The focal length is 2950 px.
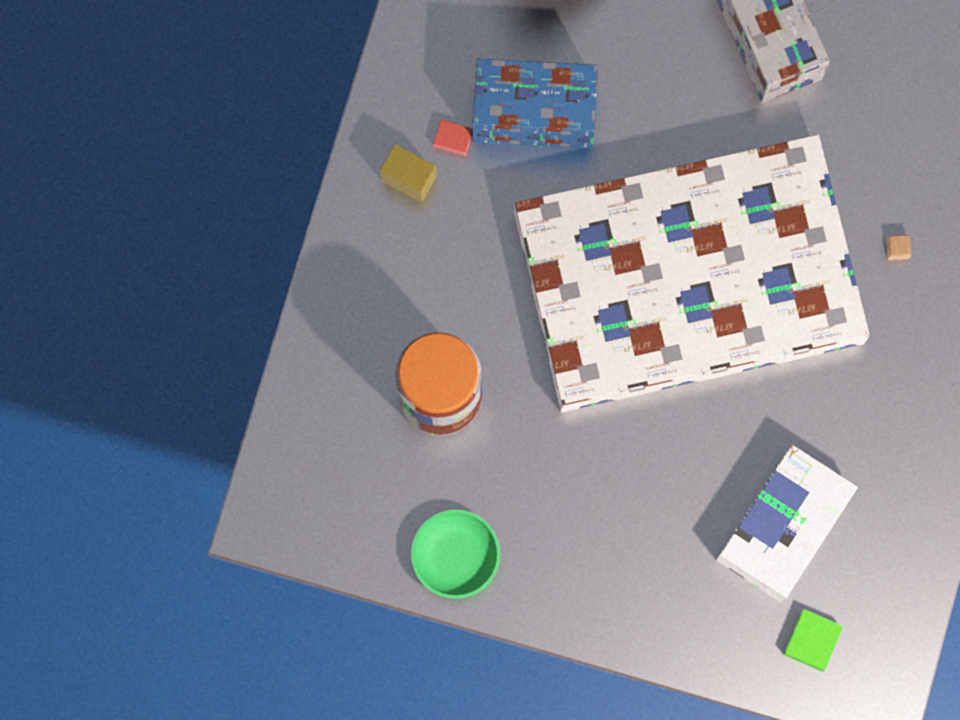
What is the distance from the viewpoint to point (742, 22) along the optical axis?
2.97m

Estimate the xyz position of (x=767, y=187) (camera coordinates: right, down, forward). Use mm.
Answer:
(288, -173, 2961)

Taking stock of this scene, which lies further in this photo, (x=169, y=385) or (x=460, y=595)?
(x=169, y=385)

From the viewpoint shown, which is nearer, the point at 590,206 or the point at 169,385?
the point at 590,206

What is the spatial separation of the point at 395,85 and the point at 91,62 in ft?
2.54

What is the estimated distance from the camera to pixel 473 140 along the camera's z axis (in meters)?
3.01

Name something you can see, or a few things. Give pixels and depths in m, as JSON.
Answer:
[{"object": "box", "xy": [786, 524], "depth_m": 2.899}]

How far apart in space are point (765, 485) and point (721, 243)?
24.6 cm

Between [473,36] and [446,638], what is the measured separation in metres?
0.85

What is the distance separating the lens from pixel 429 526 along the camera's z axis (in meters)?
2.94

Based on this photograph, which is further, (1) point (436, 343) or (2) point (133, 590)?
(2) point (133, 590)

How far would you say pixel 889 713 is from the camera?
292.8cm

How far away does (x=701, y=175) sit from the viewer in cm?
296.4

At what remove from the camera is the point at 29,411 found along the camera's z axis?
362.0 cm

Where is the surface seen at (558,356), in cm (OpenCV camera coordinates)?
(7.8, -0.3, 293.4)

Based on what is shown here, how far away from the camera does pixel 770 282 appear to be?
2945 mm

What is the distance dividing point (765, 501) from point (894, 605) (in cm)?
17.5

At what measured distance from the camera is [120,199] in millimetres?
3663
